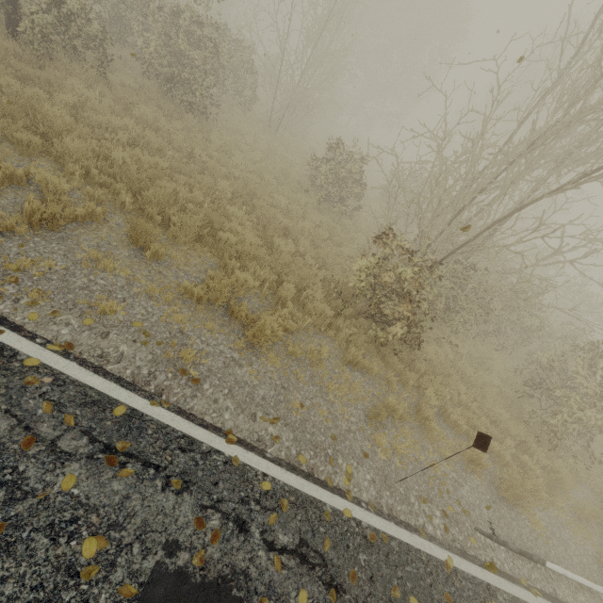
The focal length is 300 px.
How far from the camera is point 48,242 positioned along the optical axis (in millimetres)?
4906

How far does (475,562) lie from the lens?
189 inches

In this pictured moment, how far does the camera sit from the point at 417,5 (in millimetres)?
27625

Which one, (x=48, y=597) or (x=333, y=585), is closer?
(x=48, y=597)

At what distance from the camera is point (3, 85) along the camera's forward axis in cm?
678

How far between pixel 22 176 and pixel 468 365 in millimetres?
12192

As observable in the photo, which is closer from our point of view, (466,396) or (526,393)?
(466,396)

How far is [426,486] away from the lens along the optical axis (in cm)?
551

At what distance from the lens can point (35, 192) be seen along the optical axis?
5477 millimetres

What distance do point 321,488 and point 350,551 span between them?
0.77 metres

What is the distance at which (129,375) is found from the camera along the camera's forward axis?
4094 mm

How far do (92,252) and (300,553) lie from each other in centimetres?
539

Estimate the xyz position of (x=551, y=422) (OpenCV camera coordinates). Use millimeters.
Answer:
(6511, 3151, 7848)

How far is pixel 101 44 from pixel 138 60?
3.48 metres

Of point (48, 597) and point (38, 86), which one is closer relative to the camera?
point (48, 597)

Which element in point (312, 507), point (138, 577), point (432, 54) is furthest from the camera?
point (432, 54)

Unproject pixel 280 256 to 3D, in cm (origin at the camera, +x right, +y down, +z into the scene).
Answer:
(-58, -123, 828)

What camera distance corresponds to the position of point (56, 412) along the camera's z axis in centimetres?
329

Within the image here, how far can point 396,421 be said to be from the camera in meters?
6.25

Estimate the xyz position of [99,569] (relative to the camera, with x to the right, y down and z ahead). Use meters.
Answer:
(-1.78, 2.36, 2.65)

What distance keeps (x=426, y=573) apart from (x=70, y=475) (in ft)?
15.4

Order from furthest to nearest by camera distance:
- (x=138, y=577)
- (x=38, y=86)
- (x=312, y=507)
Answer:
(x=38, y=86) > (x=312, y=507) > (x=138, y=577)

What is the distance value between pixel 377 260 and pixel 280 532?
5312mm
